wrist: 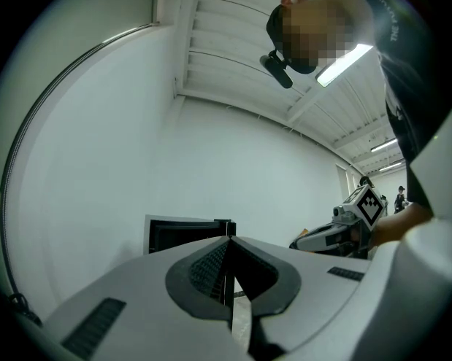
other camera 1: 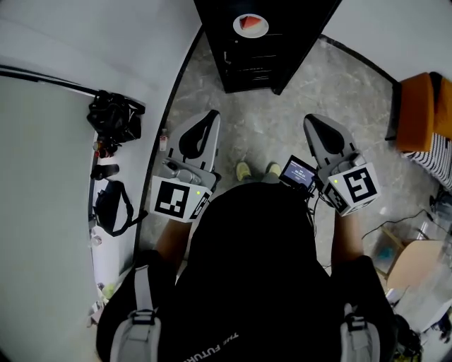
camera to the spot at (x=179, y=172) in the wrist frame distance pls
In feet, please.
The camera sees the spot at (x=179, y=172) in the wrist frame at a depth of 4.1 ft.
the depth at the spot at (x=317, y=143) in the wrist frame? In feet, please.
The depth at the spot at (x=317, y=143) in the wrist frame is 7.1 ft.
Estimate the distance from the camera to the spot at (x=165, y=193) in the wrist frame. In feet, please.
The spot at (x=165, y=193) in the wrist frame appears at a camera distance of 3.7 ft.
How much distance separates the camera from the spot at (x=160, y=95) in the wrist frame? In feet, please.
Along the camera's viewing axis, the spot at (x=160, y=95) in the wrist frame is 3.7 ft out.
